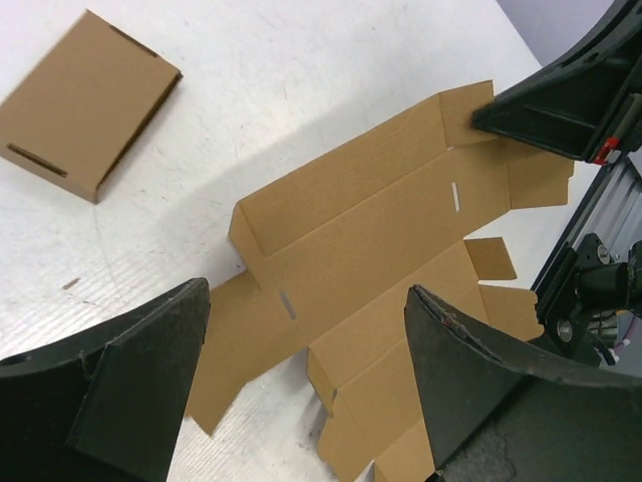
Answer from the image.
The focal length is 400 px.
camera depth of the box seen at x=74, y=115 (cm)	29
the box seen at x=74, y=115 horizontal offset from tool tip (cm; use signs: + is right)	-18
